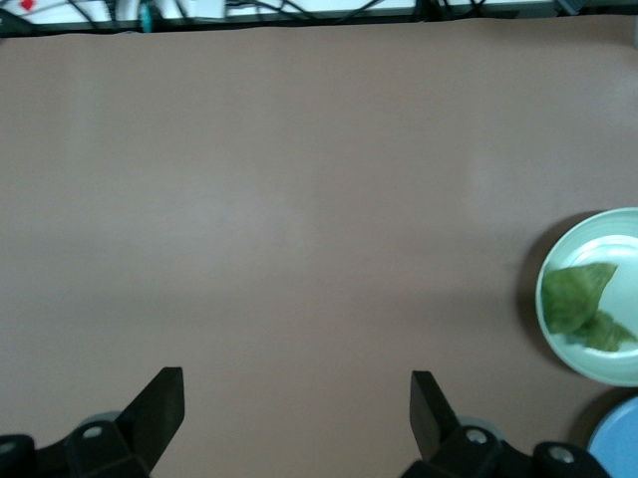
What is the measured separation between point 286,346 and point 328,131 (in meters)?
0.273

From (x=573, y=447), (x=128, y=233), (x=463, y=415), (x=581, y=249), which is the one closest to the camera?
(x=573, y=447)

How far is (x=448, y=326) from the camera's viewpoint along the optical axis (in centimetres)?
47.0

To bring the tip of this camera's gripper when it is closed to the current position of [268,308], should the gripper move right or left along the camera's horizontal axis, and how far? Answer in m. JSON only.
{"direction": "left", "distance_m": 0.057}

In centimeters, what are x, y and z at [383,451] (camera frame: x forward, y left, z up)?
(48.3, -7.7, -26.2)

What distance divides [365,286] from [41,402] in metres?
0.471

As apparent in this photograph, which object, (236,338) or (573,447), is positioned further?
(236,338)

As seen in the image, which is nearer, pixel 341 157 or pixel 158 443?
pixel 158 443

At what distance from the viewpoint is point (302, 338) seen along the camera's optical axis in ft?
1.598

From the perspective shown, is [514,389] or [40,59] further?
[40,59]

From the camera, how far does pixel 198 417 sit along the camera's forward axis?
0.504 metres

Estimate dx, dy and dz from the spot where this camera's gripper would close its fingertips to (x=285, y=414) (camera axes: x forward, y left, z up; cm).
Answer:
(32.9, 3.6, -15.8)

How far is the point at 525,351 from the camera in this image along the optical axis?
0.463 metres

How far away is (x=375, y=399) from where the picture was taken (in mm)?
481

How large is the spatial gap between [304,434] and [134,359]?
0.245 metres

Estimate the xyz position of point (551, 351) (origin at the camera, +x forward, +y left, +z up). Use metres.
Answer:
(0.461, -0.276, -0.130)

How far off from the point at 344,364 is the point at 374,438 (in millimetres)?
101

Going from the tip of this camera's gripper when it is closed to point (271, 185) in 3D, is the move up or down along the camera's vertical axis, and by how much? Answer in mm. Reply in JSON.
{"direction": "up", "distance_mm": 134}

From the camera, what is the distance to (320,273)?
0.482 m

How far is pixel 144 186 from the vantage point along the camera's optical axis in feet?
1.639

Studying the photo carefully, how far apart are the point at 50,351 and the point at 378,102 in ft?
1.785

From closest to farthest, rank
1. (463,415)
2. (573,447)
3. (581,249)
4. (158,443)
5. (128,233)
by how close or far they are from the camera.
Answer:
(573,447), (158,443), (581,249), (463,415), (128,233)

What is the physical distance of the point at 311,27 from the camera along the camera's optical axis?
47.3cm

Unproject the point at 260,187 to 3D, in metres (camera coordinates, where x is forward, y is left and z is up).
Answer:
(0.485, 0.077, 0.070)

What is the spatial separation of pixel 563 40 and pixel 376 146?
0.808 feet

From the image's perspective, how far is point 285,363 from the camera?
0.490 meters

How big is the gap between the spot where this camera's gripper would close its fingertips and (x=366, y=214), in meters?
0.331
